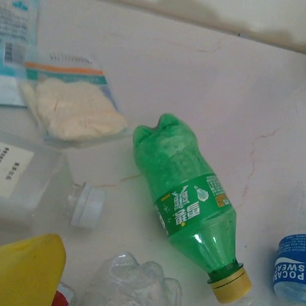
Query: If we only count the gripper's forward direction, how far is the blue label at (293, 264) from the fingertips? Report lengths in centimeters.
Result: 8.3
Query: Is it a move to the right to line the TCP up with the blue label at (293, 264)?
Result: Yes.
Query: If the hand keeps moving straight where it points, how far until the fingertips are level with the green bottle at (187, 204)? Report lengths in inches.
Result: 3.3
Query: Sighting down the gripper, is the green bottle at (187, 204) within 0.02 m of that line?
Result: No.
